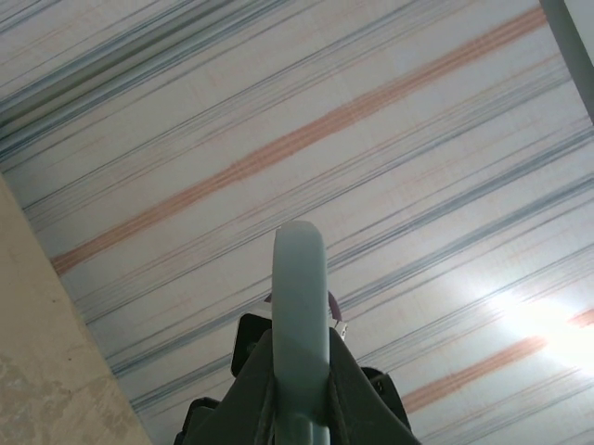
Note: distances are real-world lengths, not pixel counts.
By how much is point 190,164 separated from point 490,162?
1.741 ft

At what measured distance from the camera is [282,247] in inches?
3.04

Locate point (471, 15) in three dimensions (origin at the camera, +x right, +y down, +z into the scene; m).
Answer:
(0.306, -0.354, 0.617)

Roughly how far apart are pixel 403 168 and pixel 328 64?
0.22 m

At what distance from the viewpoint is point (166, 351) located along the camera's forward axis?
0.67 metres

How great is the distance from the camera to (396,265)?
65.1cm

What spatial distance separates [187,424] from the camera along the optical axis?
20.9cm

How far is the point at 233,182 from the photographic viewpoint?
643 mm

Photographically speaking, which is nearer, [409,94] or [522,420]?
[409,94]

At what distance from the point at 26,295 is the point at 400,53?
0.70 meters

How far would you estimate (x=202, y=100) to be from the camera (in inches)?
24.89

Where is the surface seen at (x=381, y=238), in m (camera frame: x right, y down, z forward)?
(0.159, 0.033, 0.648)

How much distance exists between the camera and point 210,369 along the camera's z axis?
2.194 ft

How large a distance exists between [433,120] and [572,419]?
24.03 inches

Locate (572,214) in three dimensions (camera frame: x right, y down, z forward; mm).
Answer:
(499, -10, 640)

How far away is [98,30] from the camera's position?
1.768 feet

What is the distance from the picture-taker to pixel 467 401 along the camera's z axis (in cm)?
66.8

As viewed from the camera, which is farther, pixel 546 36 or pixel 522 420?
pixel 522 420

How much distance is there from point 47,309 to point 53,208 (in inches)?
7.92

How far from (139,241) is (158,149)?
0.17m
